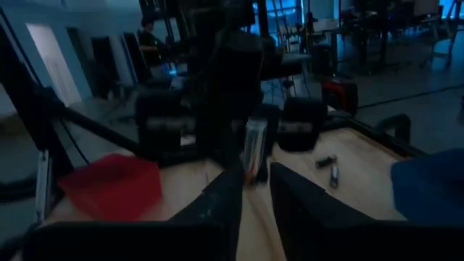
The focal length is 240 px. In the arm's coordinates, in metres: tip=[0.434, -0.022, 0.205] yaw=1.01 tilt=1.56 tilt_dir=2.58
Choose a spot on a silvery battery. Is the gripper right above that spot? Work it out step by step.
Silvery battery: at (257, 152)
Spot straight below the gripper: below the image
Error right in the image ≈ 0.003 m
Error up in the image ≈ 0.052 m
Image right, in the arm's axes = (cos(yaw), sin(yaw)) = (cos(1.01), sin(1.01)) = (0.532, 0.847)
Image up, in the arm's axes = (-sin(yaw), cos(yaw)) = (-0.847, 0.532)
Move = error right × image right + error up × image up = 0.003 × (0.532, 0.847) + 0.052 × (-0.847, 0.532) = (-0.042, 0.030) m
Goal = tip + move = (0.434, -0.022) + (-0.042, 0.030) = (0.392, 0.008) m
Distance to move = √((-0.042)² + 0.030²) = 0.052 m
Lined up (within 0.02 m)? 0.052 ≥ 0.02, so no
